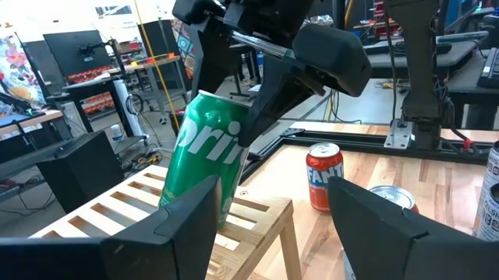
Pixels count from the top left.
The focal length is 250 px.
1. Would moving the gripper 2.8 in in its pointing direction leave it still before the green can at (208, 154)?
Yes
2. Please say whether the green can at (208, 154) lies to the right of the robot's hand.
No
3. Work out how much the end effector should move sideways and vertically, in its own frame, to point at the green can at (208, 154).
Left by 1.8 in and down by 0.9 in
